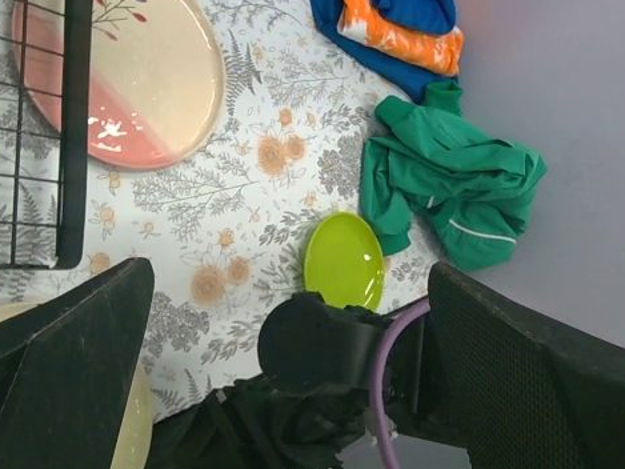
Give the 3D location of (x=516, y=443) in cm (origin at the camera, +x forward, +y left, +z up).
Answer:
(9.2, -3.5, -3.6)

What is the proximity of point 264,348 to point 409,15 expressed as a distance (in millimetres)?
546

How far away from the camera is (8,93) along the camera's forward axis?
40.3cm

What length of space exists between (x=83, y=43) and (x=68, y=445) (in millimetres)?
379

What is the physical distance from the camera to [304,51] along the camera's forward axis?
656 millimetres

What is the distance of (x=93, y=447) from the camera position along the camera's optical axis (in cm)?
10.8

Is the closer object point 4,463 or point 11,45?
point 4,463

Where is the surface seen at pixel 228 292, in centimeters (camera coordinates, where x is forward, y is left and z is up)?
(55.1, 8.9, -6.1)

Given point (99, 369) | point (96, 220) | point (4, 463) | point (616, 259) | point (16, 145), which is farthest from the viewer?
point (616, 259)

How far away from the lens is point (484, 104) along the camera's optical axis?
33.73 inches

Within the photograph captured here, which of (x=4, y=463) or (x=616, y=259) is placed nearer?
(x=4, y=463)

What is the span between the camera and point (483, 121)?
86.4 centimetres

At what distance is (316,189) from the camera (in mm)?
658

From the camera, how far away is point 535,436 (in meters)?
0.085

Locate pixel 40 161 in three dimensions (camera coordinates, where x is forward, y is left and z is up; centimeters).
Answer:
(41.9, 22.5, 6.0)

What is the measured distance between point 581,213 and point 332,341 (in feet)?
2.080

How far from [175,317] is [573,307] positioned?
624 mm

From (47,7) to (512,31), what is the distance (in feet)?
2.210

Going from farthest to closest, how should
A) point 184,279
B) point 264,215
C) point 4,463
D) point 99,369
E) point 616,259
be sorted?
point 616,259, point 264,215, point 184,279, point 99,369, point 4,463

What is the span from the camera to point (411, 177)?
28.04 inches

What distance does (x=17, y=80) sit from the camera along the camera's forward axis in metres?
0.407

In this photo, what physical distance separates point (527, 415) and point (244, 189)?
50.5cm

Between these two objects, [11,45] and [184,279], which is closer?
[11,45]
